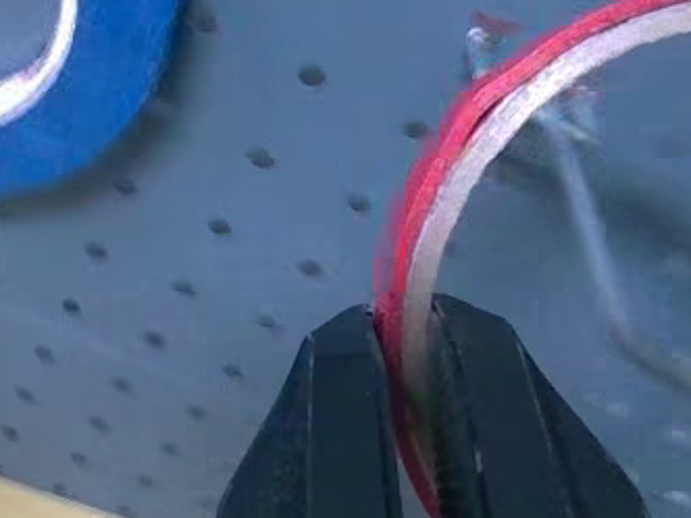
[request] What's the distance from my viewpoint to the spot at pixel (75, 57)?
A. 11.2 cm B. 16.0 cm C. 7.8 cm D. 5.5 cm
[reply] B
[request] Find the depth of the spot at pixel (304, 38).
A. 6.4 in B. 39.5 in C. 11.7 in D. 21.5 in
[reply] A
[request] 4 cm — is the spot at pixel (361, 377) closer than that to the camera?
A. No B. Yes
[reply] A
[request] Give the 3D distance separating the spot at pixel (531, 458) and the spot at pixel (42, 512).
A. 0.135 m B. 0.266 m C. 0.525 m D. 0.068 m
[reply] B
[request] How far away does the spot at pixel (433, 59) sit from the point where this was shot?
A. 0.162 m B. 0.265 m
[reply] A
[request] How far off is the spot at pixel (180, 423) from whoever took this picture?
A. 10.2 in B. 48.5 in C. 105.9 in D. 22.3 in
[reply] A
